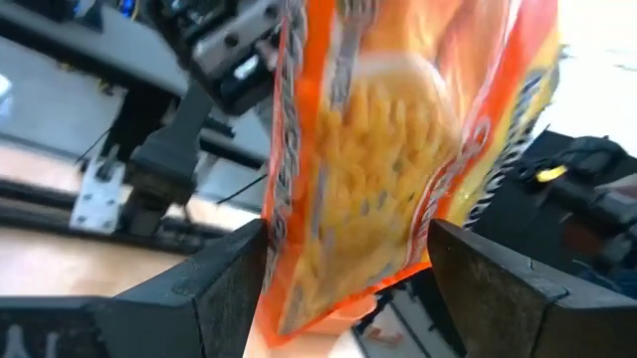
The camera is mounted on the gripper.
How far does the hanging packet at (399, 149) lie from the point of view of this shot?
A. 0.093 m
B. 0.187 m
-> A
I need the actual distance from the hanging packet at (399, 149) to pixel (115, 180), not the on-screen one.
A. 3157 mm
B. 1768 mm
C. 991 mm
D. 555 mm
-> D
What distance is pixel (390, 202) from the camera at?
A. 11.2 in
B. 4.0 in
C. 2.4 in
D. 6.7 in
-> B
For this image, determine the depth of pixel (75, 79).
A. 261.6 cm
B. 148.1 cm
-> A
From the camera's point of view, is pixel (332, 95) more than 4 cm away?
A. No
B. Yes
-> B
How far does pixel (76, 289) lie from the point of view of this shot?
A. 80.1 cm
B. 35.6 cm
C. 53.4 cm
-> B
